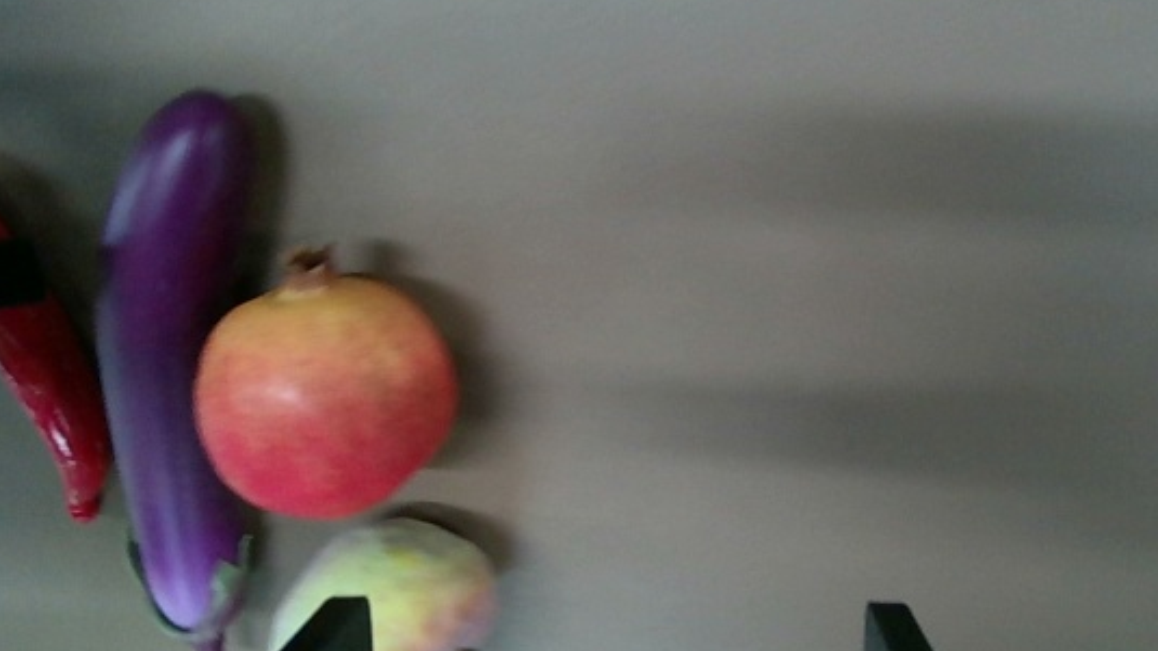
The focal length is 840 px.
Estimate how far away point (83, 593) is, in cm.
37.9
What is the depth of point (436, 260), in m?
0.292
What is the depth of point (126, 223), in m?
0.259
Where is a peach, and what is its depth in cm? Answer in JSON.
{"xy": [395, 630], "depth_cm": 28.3}
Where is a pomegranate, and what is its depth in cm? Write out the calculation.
Pixel: (325, 403)
Opposite edges: (226, 483), (416, 305)
Size in the image = sqrt((416 - 226)^2 + (483 - 305)^2) = 260 px
Real size: about 7.7 cm
Depth = focal length * real size / size in the image = 840 * 7.7 / 260 = 24.9 cm
